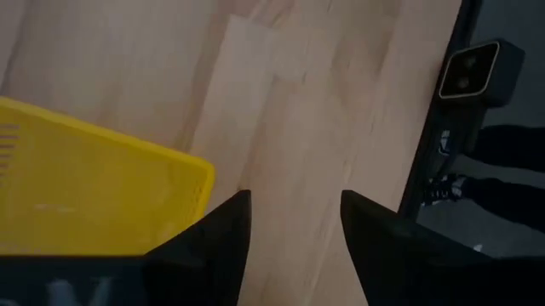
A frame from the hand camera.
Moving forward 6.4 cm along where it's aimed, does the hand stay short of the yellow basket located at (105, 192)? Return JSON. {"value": true}
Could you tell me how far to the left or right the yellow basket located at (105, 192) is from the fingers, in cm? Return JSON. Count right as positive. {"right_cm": -14.2}
